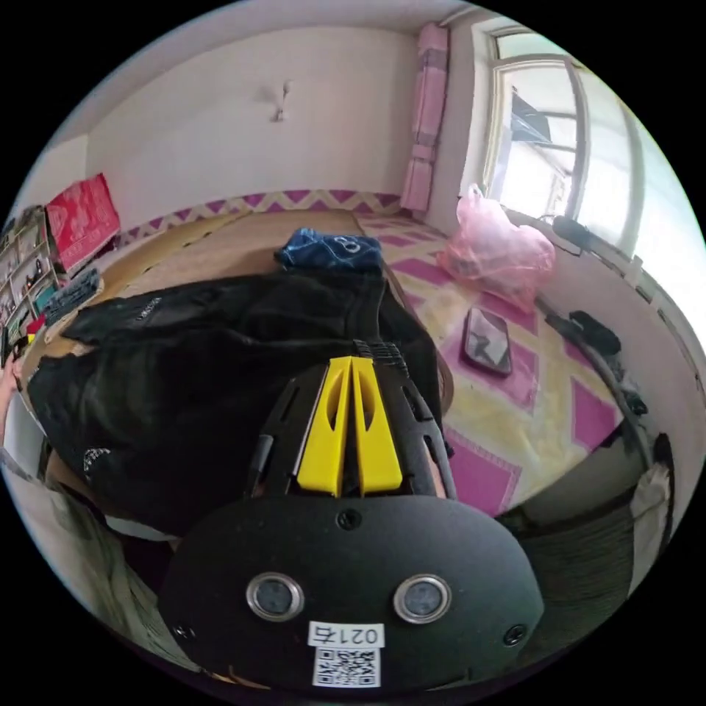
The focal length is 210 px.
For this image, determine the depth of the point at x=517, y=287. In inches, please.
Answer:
32.9 inches.
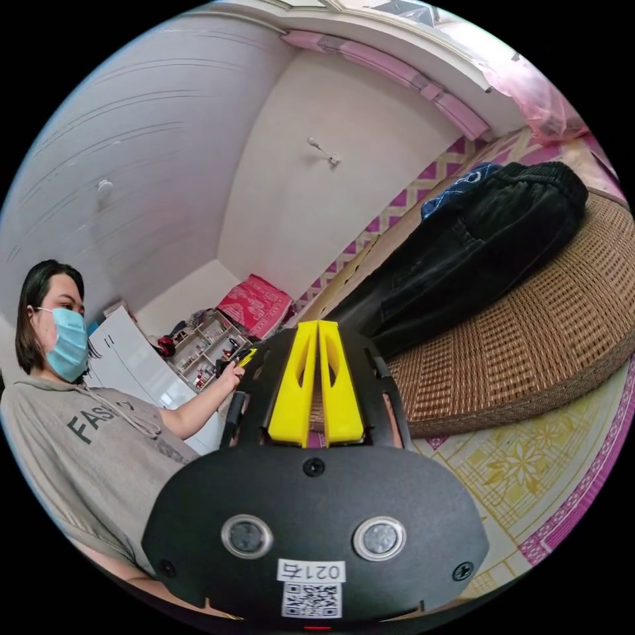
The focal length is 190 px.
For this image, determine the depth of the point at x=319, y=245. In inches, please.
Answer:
160.8 inches.
